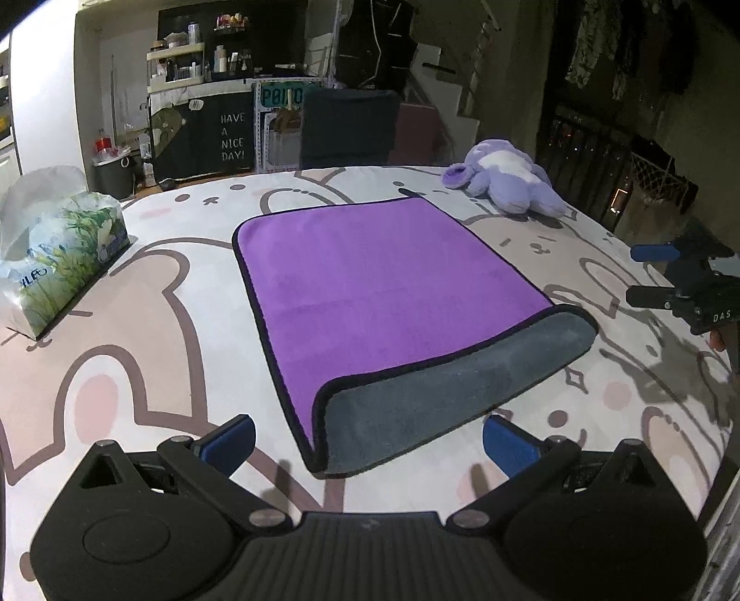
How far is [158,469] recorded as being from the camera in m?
0.083

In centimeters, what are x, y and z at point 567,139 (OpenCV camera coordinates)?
(167.3, -166.9, 220.7)

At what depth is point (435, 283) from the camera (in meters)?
0.335

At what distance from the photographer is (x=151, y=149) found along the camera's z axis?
146.6 centimetres

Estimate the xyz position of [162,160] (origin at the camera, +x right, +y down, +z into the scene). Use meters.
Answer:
(-1.186, -1.019, 1.537)

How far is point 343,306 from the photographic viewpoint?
0.958 feet

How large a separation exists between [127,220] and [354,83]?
1.783 m

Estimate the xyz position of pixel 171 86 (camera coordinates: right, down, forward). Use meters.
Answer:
(-1.066, -1.357, 1.263)

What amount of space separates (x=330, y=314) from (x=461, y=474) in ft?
0.529

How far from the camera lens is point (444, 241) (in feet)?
1.315

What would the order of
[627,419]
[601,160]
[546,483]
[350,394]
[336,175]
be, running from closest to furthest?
1. [546,483]
2. [350,394]
3. [627,419]
4. [336,175]
5. [601,160]

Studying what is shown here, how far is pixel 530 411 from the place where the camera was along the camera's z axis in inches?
9.47

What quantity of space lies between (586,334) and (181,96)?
6.815 ft

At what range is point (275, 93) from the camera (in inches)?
59.40

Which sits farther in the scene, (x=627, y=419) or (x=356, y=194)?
(x=356, y=194)

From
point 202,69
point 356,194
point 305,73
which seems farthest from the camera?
point 305,73

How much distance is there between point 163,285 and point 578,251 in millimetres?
571

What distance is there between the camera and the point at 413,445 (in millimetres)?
211

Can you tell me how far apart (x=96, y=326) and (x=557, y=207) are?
63.7cm

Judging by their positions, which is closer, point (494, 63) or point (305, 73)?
point (305, 73)

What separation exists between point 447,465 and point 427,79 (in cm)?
232.5

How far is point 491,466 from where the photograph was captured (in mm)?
205

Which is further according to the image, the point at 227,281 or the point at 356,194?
the point at 356,194
